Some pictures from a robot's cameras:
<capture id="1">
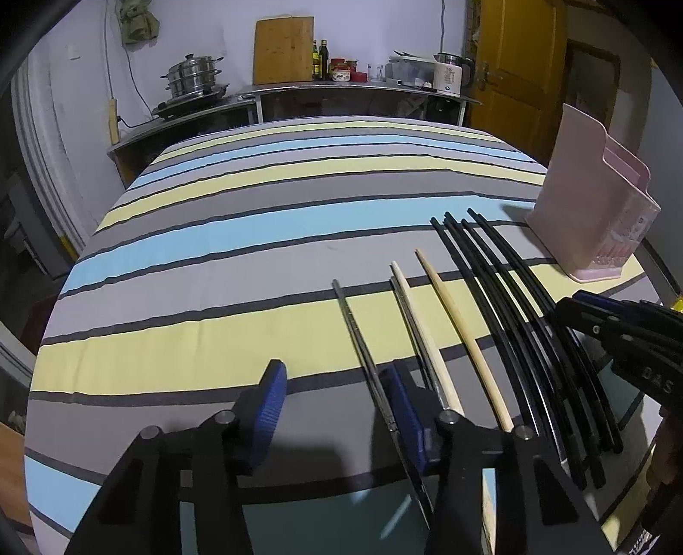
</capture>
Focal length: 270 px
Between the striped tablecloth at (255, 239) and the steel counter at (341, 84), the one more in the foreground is the striped tablecloth.
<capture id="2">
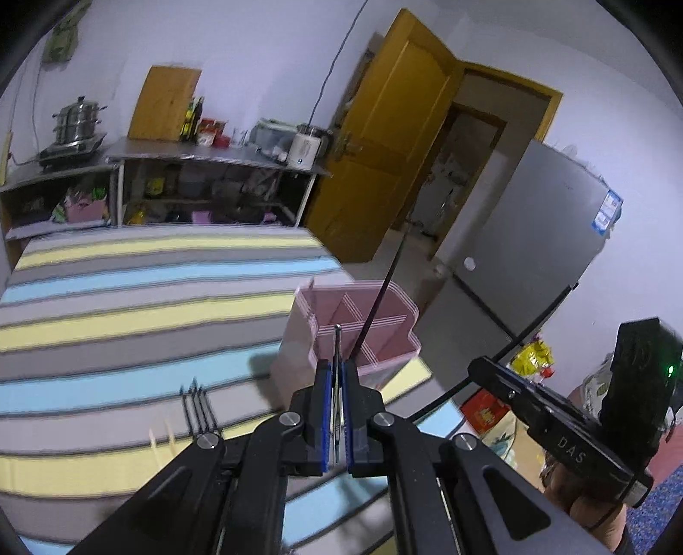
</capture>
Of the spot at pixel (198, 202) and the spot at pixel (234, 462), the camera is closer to the spot at pixel (234, 462).
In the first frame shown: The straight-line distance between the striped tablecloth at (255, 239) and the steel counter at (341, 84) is 1191 mm.
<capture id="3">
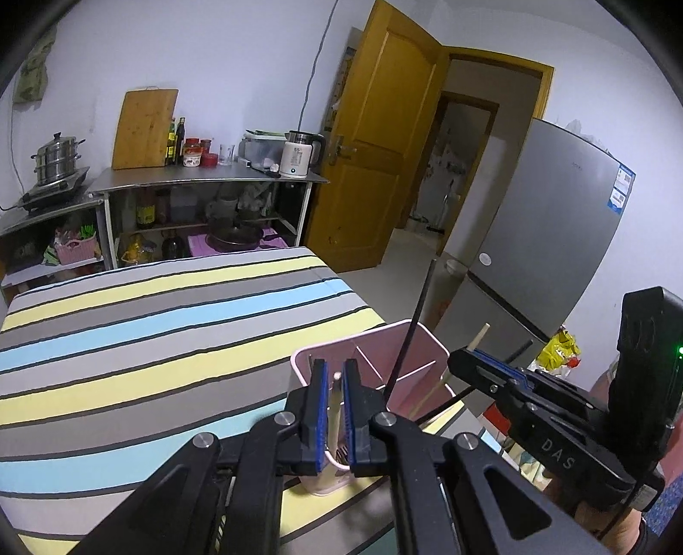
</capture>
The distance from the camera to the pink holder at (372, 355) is 258 mm.
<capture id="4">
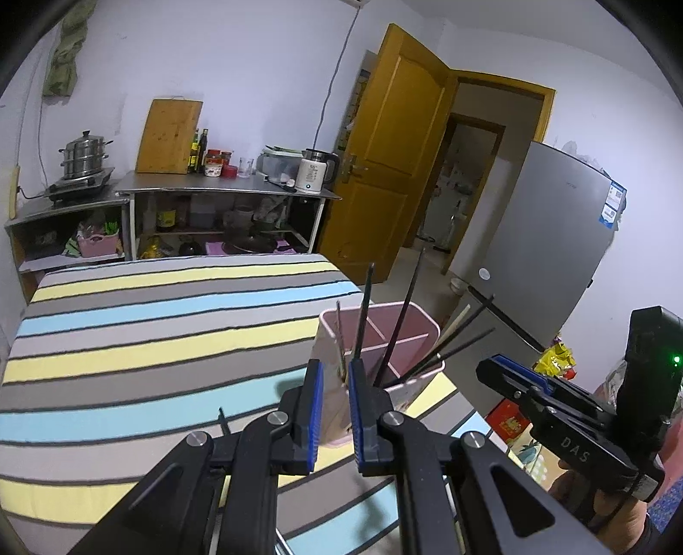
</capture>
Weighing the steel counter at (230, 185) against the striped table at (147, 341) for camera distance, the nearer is the striped table.
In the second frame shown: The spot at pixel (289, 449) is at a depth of 65 mm.
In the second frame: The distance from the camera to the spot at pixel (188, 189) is 1346 mm.
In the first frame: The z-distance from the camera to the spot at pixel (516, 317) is 149 mm.
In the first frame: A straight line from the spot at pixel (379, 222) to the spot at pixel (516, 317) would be 130 mm long.
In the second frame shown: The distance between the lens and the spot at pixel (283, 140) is 1394 mm.
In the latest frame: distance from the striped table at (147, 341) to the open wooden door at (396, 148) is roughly 1822 mm
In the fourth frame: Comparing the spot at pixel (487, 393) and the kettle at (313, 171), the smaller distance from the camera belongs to the spot at pixel (487, 393).
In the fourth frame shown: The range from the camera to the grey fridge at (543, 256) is 885 mm.
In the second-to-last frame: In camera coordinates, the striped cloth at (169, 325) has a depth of 348 mm.
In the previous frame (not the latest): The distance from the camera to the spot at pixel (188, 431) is 227 mm.
